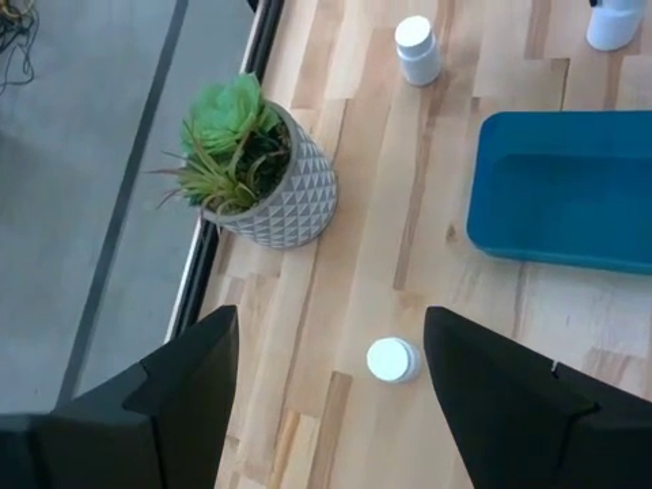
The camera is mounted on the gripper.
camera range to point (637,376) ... 38.3 centimeters
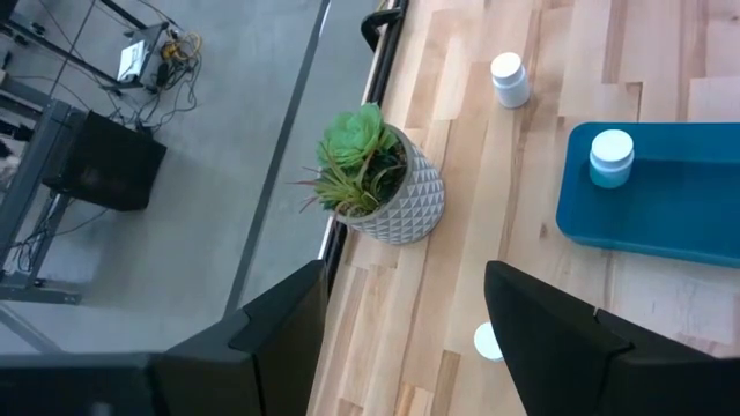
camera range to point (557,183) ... 45.9 centimeters
